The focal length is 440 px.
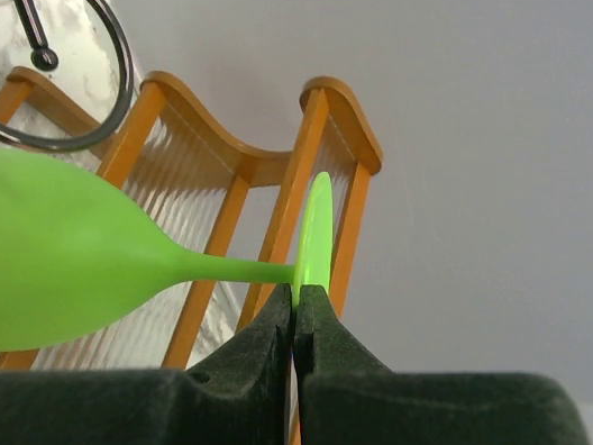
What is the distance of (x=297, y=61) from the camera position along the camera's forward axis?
46.5cm

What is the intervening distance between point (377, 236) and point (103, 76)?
36.2cm

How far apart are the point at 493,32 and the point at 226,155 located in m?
0.261

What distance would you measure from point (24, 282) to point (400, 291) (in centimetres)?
46.9

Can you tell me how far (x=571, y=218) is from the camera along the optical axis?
415mm

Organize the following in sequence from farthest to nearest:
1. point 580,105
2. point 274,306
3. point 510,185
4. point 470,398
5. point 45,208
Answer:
point 510,185
point 580,105
point 45,208
point 274,306
point 470,398

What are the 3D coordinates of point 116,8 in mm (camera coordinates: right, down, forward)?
(-209, -249, 529)

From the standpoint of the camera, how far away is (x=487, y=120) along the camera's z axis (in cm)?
40.8

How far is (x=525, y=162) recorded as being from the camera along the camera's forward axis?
1.347ft

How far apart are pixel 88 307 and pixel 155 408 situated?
13.5 cm

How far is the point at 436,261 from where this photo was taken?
19.98 inches

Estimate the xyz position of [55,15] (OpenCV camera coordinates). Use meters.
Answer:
(-0.245, -0.211, 0.465)

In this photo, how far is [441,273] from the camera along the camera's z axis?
512 mm

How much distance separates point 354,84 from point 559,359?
0.393 metres

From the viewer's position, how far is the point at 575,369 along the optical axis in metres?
0.492

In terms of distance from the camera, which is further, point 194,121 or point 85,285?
point 194,121

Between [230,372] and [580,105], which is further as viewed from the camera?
[580,105]

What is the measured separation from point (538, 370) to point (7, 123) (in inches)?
24.37

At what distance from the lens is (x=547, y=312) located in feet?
1.556

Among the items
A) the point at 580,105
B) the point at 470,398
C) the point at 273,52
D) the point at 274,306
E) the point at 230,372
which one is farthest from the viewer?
the point at 273,52

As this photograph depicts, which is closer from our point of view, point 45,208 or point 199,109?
point 45,208

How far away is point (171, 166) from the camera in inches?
16.61

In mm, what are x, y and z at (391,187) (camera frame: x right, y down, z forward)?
(105, -39, 487)
